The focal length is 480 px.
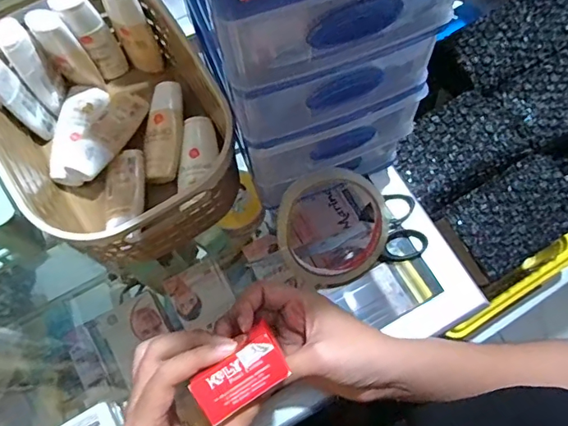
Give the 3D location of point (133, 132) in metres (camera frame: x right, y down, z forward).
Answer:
(-0.133, -0.071, 0.432)

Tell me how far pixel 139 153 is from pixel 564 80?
48.6 centimetres

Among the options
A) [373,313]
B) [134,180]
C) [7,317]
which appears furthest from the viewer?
[7,317]

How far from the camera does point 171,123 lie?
43.6 cm

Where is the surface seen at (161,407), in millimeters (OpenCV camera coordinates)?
(-74, 118, 288)

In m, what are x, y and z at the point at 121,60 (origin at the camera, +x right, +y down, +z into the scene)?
(-0.152, -0.142, 0.458)

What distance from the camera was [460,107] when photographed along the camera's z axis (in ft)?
1.75

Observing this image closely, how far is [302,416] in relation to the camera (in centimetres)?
36.6

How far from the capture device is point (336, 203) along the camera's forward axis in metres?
0.48

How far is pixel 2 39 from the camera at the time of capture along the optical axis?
1.236ft

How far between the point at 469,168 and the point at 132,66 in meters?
0.36

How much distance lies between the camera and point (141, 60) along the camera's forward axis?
46.7 centimetres

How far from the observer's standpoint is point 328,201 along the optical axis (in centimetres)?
47.8

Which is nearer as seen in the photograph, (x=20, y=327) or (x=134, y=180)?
(x=134, y=180)

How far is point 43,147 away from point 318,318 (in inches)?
11.60

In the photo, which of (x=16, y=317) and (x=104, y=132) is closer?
(x=104, y=132)

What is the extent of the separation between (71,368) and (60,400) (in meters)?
0.06

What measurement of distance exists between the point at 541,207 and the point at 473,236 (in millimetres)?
84

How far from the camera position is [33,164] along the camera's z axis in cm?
43.3

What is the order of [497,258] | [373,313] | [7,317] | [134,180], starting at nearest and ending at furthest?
[134,180] < [497,258] < [373,313] < [7,317]

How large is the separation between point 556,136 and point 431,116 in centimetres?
15.5

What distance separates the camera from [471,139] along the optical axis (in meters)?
0.52
